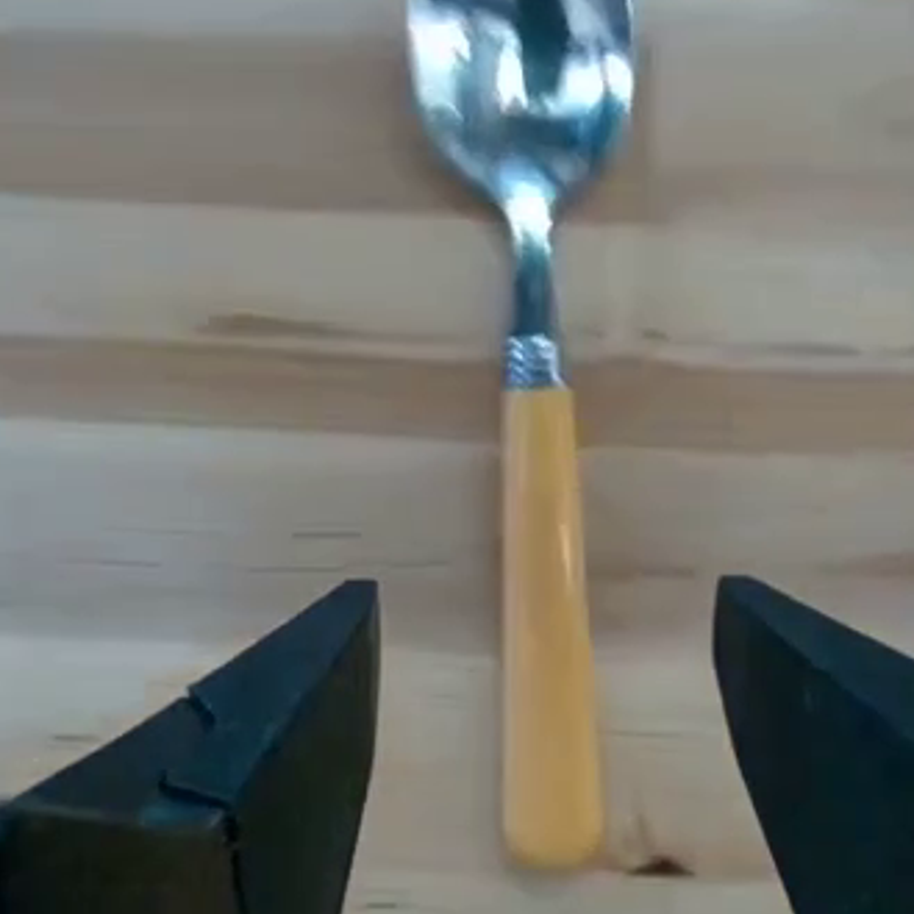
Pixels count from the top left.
> how far forward must the claw go to be level with the spoon seen at 523,376
Give it in inches.
3.1
